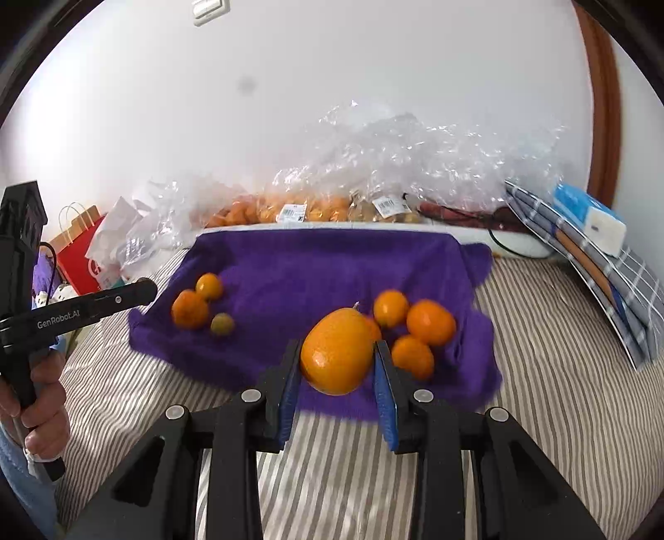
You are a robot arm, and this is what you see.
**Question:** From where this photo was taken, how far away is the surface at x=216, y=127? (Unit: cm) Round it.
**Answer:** approx. 42 cm

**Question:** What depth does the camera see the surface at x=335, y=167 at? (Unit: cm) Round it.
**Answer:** approx. 42 cm

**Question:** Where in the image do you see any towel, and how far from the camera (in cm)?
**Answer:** x=316, y=266, 31 cm

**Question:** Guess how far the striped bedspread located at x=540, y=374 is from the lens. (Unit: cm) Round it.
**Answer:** approx. 16 cm

